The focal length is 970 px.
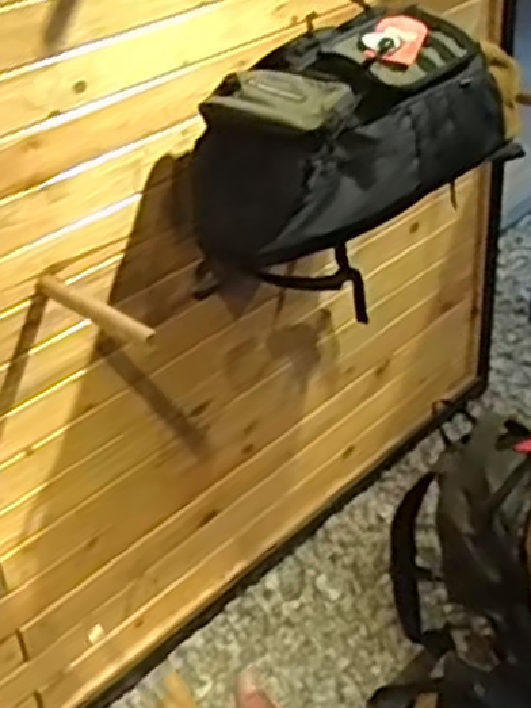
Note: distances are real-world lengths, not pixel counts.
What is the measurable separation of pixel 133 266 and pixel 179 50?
0.30m

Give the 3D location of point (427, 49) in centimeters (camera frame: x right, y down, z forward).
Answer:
(20.8, -39.2, 122.3)

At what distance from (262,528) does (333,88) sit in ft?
3.00

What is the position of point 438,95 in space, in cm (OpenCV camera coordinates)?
(22.3, -33.4, 123.5)

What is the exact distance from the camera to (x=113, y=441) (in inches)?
57.03

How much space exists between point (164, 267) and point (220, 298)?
127 mm

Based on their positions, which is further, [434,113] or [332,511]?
[332,511]

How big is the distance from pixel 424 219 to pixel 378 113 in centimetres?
63.6

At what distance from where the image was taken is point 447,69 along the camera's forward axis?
1239 mm

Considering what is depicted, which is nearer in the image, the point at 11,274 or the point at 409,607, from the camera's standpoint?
the point at 11,274

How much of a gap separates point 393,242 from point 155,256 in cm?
54.4

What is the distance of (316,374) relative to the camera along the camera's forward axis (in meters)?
1.77

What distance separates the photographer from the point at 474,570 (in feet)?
5.16

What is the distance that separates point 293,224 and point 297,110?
0.463 ft

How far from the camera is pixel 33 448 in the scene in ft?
4.38

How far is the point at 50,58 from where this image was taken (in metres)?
1.12

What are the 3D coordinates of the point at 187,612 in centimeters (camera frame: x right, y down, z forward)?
(-13.3, 44.2, 171.8)

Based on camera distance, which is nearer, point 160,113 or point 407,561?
point 160,113

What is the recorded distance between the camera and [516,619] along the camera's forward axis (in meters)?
1.54

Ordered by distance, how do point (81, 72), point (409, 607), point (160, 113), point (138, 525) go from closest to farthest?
point (81, 72), point (160, 113), point (138, 525), point (409, 607)

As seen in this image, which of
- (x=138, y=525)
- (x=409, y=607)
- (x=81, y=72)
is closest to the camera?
(x=81, y=72)

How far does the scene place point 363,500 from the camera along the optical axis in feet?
6.51

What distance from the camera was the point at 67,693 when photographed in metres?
1.57
